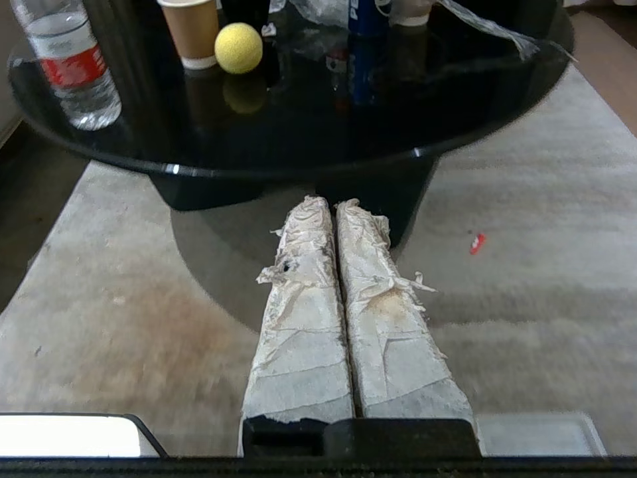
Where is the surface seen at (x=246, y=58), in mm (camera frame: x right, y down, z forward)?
(-100, -247, 583)

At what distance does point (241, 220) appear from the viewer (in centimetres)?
101.1

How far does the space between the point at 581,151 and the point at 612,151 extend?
0.08 m

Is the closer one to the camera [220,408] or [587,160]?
[220,408]

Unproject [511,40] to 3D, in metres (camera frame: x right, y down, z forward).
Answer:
(0.280, -0.289, 0.636)

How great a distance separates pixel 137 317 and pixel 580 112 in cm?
131.6

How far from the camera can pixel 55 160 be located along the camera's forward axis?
119.3cm

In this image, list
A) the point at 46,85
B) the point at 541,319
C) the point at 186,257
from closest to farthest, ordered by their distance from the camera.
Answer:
the point at 46,85 → the point at 541,319 → the point at 186,257

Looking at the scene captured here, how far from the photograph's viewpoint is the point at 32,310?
851 millimetres

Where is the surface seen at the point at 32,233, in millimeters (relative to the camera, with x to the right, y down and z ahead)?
(-700, -14, 1003)

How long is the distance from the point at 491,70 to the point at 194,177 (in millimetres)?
434

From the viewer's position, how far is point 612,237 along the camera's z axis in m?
0.96

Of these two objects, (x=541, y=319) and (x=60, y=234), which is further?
(x=60, y=234)

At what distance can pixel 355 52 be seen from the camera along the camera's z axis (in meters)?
0.65

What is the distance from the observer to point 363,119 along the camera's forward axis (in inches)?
20.83

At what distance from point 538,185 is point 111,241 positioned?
3.386 feet

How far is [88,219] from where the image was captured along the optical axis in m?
1.03

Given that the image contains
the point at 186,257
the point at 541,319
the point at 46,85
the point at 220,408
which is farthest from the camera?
the point at 186,257

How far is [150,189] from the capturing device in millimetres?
1094

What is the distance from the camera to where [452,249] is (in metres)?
0.93

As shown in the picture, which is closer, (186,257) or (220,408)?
(220,408)

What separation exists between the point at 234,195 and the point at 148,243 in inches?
9.06

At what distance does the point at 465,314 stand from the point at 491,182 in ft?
1.33
